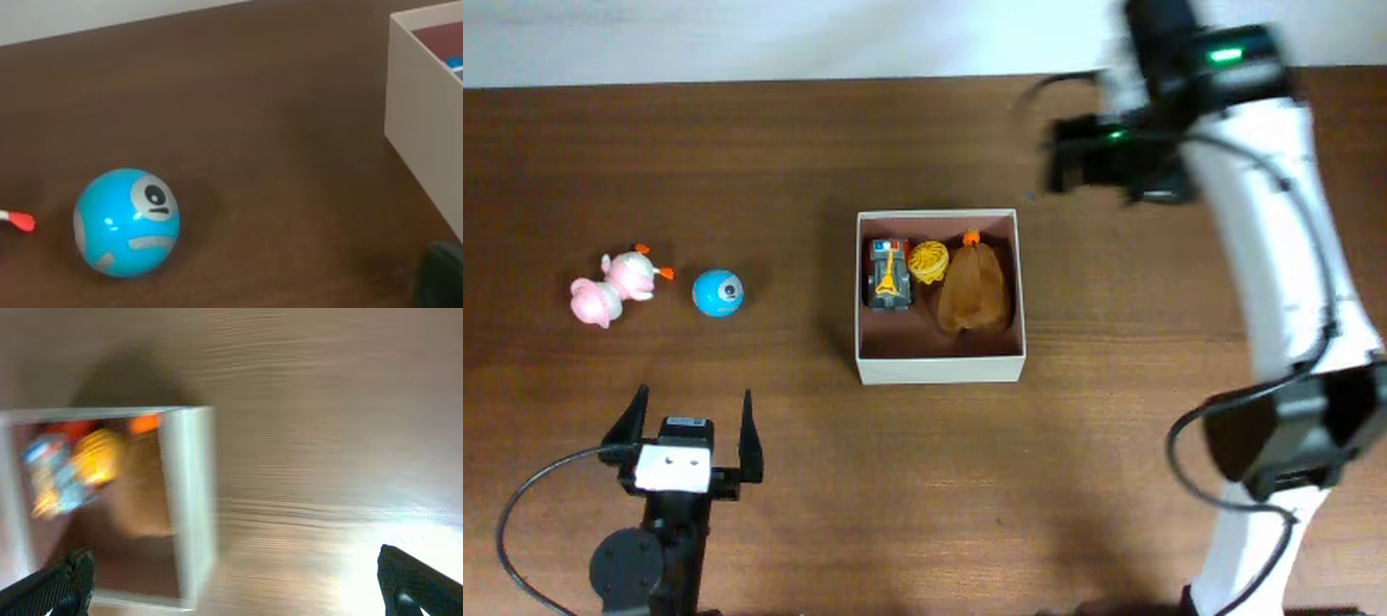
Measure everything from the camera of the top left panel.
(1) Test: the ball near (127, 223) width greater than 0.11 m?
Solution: No.
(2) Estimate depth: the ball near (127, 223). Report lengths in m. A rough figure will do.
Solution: I'd say 0.29 m.
